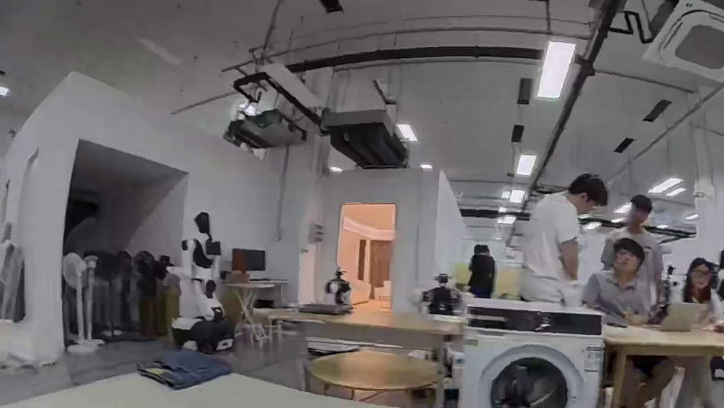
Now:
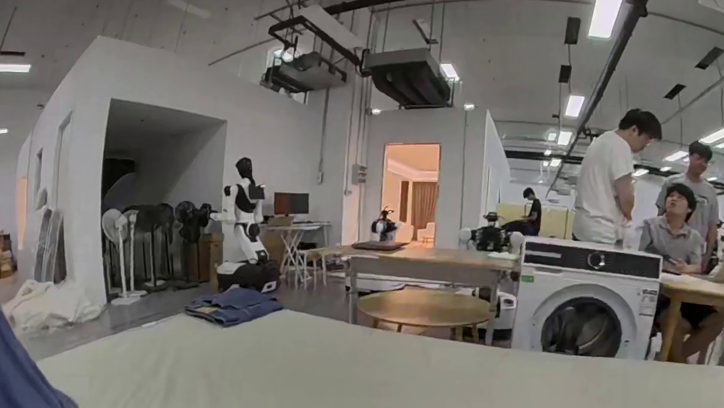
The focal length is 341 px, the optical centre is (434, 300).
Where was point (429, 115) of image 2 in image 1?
[385, 175]
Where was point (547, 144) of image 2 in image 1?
[501, 202]
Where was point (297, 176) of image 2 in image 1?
[254, 232]
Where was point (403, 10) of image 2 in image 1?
[363, 71]
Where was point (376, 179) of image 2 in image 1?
[332, 238]
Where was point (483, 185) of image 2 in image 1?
[436, 245]
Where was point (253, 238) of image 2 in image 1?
[209, 294]
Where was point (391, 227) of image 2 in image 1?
[346, 287]
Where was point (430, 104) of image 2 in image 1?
[386, 164]
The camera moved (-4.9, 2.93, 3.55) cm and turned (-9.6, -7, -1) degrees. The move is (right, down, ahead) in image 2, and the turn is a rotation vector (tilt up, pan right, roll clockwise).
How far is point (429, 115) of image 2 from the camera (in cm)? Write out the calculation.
Match in image 1: (385, 175)
Lens distortion: too large to triangulate
Depth by eye ≈ 583.6 cm
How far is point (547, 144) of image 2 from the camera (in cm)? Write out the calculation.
Match in image 1: (501, 202)
Lens distortion: too large to triangulate
Depth by eye ≈ 758.7 cm
